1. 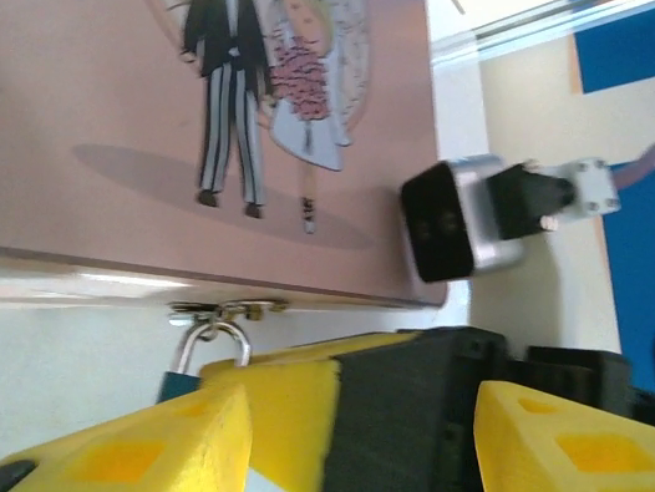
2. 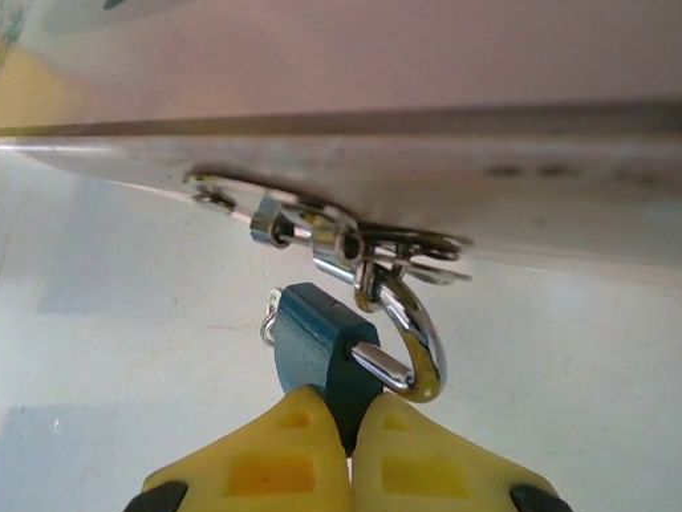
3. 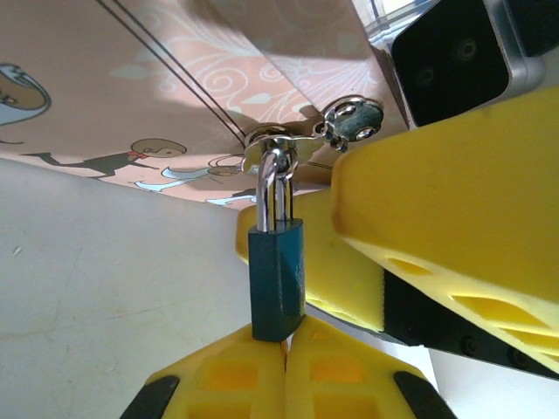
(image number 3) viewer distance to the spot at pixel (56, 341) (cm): 8.1
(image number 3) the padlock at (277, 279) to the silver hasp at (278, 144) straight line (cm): 3.0
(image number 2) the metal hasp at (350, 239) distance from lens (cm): 5.2
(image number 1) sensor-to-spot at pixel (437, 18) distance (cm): 56.8
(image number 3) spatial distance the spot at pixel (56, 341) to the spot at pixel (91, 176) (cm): 4.4
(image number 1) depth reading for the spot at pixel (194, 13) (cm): 11.2
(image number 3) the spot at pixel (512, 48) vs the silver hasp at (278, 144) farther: spot at pixel (512, 48)
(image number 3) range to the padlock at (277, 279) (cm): 7.6
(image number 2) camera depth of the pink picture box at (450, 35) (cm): 2.7
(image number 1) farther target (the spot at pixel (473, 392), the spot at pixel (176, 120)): spot at pixel (473, 392)
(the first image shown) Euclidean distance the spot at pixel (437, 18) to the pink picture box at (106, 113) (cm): 56.5
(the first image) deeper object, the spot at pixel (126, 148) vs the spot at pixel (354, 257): spot at pixel (354, 257)
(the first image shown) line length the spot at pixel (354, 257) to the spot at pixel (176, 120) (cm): 7.5
